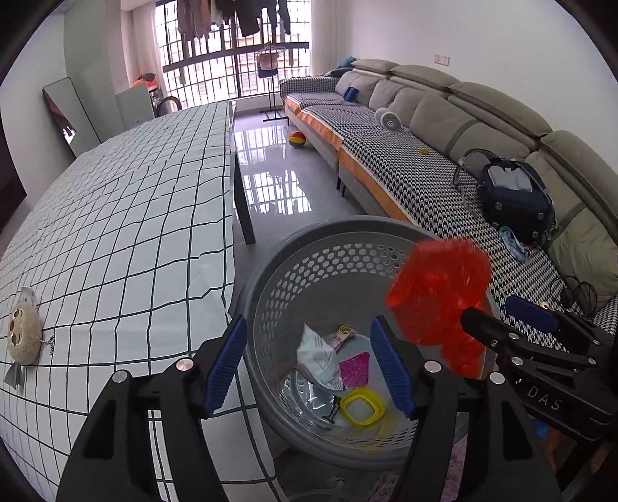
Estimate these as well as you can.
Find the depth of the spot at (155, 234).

8.9 in

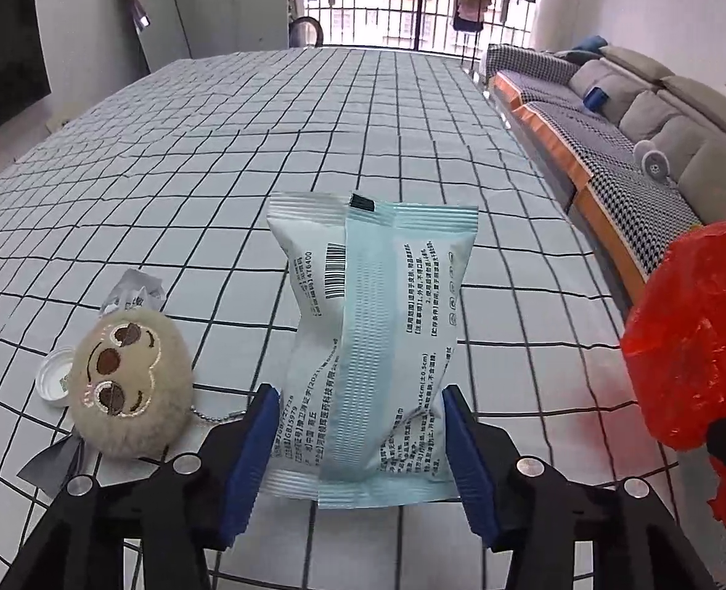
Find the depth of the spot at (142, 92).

24.6 in

